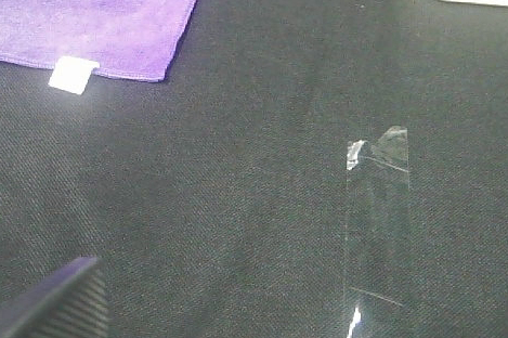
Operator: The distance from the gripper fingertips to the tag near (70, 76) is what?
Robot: 352 mm
